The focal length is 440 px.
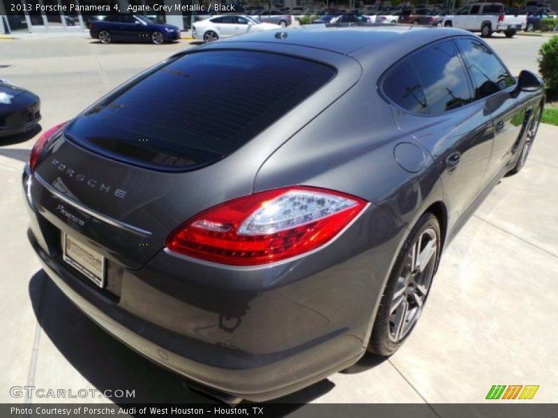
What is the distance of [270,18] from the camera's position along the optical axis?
102 feet

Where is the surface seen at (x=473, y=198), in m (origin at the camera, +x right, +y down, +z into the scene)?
(1.38, -0.07, 3.13)

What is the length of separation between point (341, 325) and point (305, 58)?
1.30 m

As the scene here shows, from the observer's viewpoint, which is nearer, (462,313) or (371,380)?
(371,380)

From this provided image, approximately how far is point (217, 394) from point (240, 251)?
0.65m

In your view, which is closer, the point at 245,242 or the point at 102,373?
the point at 245,242

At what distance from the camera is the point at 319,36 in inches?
97.8

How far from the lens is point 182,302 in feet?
5.26

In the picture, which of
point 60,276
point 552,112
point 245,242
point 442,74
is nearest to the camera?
point 245,242

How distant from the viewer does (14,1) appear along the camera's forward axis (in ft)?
80.6

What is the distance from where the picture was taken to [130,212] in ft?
5.50

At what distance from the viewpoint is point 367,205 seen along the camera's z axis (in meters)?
1.76

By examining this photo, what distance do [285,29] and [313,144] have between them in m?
1.34

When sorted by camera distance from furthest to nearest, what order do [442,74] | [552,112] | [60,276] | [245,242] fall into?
[552,112], [442,74], [60,276], [245,242]

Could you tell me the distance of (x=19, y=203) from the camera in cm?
398

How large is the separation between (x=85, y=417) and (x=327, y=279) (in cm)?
135

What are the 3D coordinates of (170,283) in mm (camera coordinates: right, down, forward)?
(-394, 272, 1598)

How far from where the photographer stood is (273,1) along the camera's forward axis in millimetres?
69125

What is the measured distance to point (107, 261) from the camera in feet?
5.87

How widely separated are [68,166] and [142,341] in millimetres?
858

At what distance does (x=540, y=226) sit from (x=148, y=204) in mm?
3528

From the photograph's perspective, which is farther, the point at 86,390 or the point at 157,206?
the point at 86,390

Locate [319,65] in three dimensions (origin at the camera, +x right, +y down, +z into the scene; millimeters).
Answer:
(196, -689, 2115)
